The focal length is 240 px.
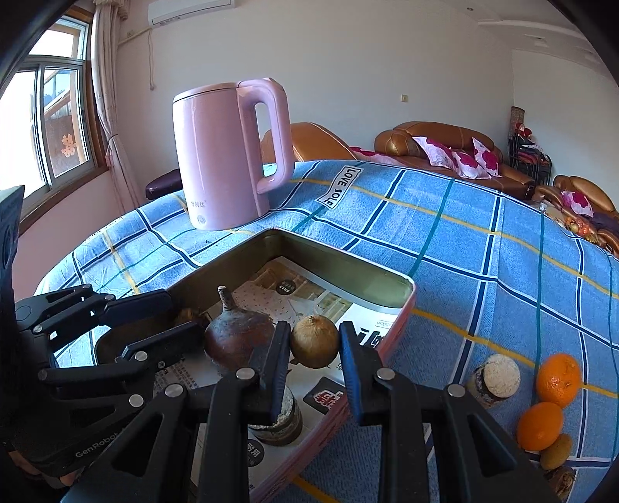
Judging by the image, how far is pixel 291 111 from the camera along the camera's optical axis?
184.5 centimetres

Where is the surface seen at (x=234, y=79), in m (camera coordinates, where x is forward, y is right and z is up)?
(1.520, -0.682, 1.640)

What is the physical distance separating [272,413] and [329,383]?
0.09 m

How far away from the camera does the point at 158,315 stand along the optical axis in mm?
155

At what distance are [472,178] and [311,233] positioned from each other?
225.2cm

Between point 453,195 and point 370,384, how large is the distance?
0.30 meters

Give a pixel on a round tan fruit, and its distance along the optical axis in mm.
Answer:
(314, 340), 105 mm

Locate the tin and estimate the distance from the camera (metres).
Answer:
(340, 263), 0.194 metres

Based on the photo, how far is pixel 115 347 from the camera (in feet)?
0.40

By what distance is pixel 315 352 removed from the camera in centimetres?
10.3

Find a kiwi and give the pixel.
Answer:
(555, 450)

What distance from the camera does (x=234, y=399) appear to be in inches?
2.50

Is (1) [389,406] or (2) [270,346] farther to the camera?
(2) [270,346]

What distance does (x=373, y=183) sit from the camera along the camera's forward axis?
1.089 ft

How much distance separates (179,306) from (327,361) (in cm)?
13.7

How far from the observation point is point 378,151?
214.3 centimetres

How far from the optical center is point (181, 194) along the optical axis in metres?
0.41

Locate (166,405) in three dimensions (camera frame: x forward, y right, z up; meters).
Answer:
(0.056, -0.047, -0.045)

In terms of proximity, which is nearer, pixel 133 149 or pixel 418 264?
pixel 418 264

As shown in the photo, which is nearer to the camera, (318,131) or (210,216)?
(210,216)
